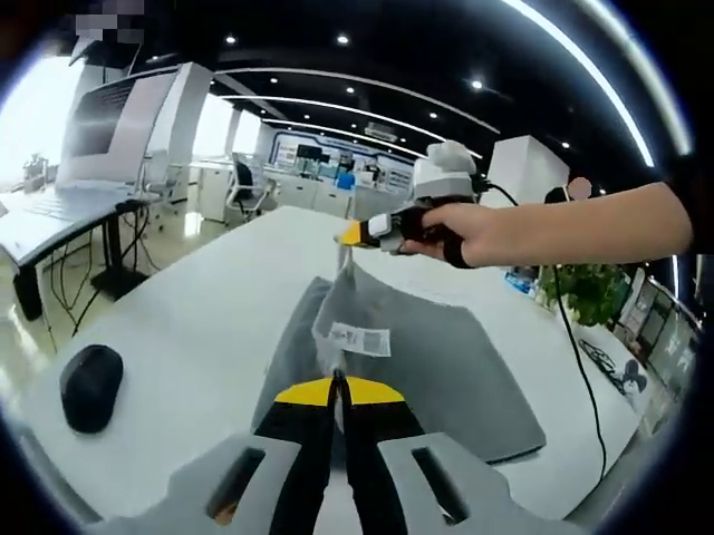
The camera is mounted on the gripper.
[request] i need the depth for pixel (200, 107)
[reply] about 279.2 centimeters
[request] i need the depth for pixel (286, 84)
[reply] about 371.8 centimeters
[request] i need the depth for pixel (366, 387)
[reply] about 9.7 centimeters
[request] i need the depth for pixel (404, 232)
[reply] about 26.1 centimeters
[request] i need the depth for pixel (425, 76)
[reply] about 242.8 centimeters
[request] i need the depth for pixel (423, 410)
[reply] about 21.7 centimeters
